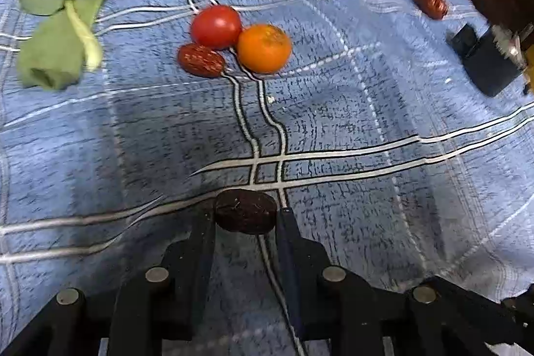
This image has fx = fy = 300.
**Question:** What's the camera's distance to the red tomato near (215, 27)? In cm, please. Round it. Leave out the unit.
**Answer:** 17

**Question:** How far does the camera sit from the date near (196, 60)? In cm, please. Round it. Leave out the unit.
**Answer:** 17

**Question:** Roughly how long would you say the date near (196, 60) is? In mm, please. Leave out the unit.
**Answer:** 29

